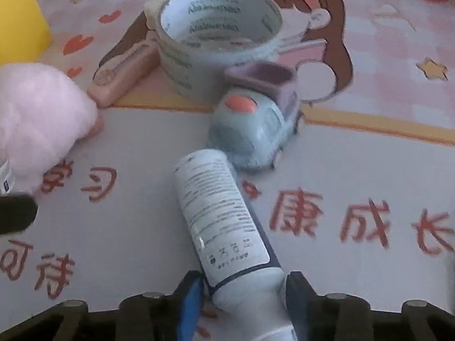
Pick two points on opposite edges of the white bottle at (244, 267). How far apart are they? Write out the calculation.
Real size ≈ 2.8 cm
Opposite edges: (207, 286), (273, 253)
Size in pixels = sqrt((273 - 207)^2 + (286 - 253)^2) = 74 px
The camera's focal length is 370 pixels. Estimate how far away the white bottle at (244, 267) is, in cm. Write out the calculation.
Depth = focal length * real size / size in pixels = 370 * 2.8 / 74 = 14.0 cm
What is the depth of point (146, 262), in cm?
18.8
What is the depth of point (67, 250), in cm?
19.7
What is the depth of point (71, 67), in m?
0.295
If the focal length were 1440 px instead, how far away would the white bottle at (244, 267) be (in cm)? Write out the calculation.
Depth = focal length * real size / size in pixels = 1440 * 2.8 / 74 = 54.5 cm
